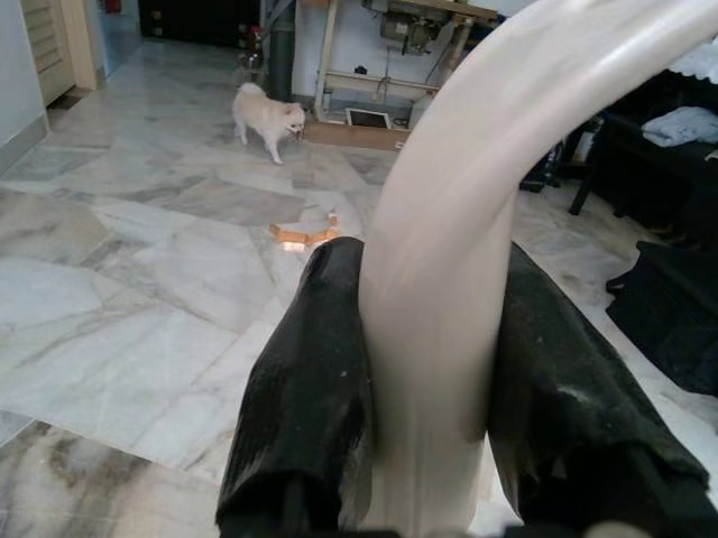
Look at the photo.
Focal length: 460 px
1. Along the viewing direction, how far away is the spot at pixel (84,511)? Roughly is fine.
about 690 millimeters
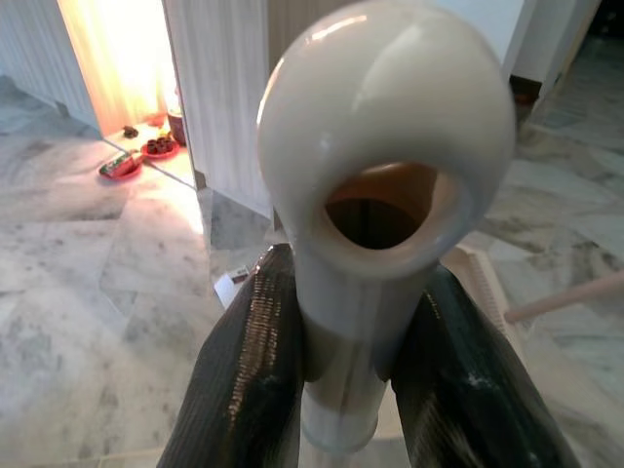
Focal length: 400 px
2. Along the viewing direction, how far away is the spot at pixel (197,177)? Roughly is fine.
about 1446 millimeters
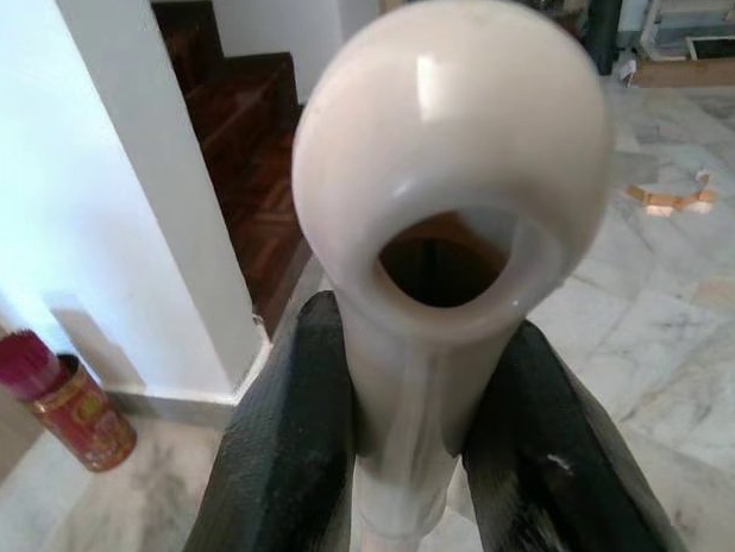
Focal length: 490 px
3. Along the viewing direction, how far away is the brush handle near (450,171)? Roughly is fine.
about 58 millimeters
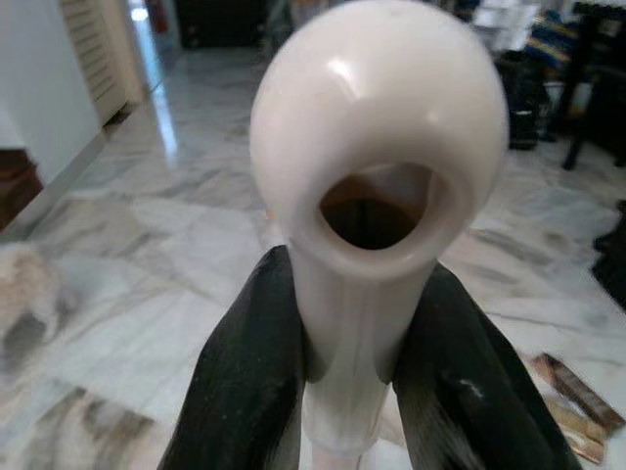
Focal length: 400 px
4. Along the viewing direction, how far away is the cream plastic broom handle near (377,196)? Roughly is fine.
about 61 millimeters
